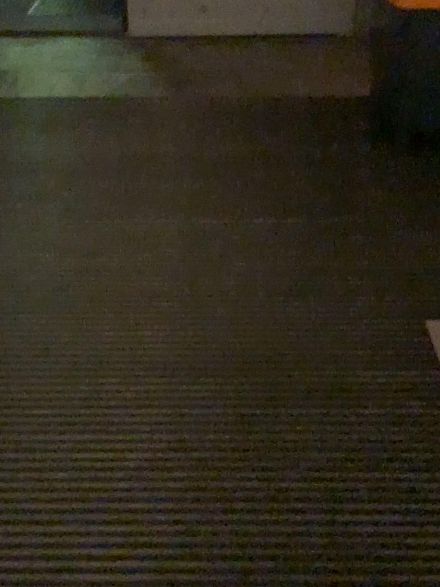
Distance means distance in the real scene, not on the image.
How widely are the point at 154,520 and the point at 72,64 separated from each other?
368cm

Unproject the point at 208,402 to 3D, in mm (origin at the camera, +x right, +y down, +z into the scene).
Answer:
(-33, 298, 2082)

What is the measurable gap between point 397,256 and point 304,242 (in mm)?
340

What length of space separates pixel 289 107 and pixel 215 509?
2819 millimetres

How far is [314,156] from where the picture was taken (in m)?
3.55

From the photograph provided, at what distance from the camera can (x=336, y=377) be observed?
218 centimetres

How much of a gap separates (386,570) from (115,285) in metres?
1.34

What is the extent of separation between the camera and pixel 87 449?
6.30ft

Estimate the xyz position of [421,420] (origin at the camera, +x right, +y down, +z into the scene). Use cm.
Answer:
(53, 33, 203)

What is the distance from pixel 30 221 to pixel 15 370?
96 cm

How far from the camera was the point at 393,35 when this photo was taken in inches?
128

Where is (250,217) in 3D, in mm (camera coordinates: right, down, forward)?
(122, -301, 3032)

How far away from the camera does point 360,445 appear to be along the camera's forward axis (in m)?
1.95

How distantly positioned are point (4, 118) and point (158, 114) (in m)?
0.81

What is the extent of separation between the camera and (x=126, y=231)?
292 centimetres

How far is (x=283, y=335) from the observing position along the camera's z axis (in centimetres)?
235

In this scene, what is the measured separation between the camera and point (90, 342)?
2306mm

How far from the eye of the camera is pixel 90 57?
488cm
